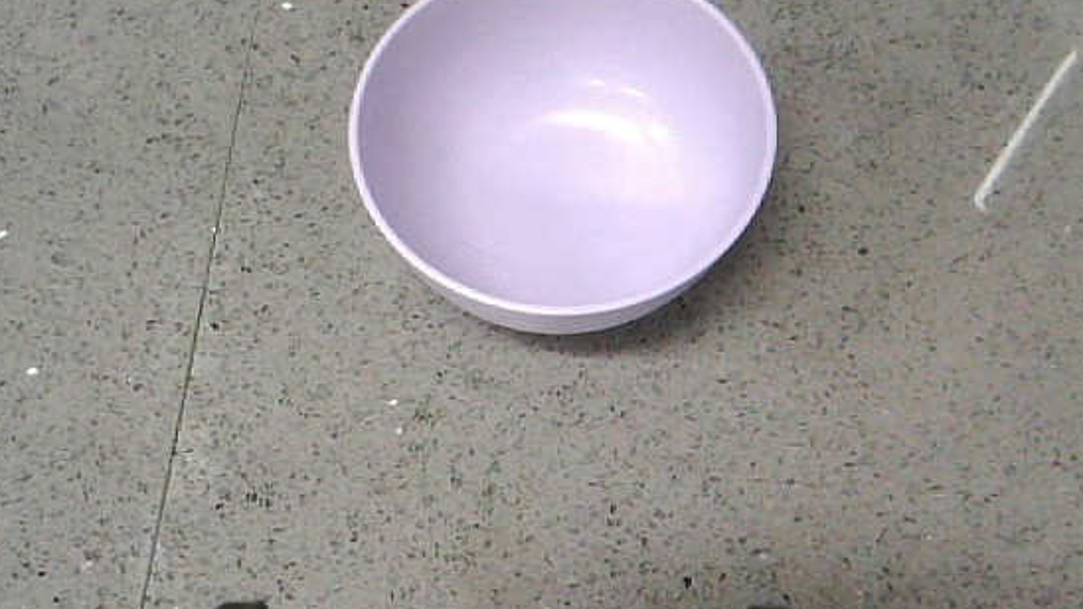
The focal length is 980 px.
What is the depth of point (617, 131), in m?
0.358
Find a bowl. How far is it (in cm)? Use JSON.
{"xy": [564, 147], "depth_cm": 36.0}
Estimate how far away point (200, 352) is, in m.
0.351
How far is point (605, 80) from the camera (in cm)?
35.4
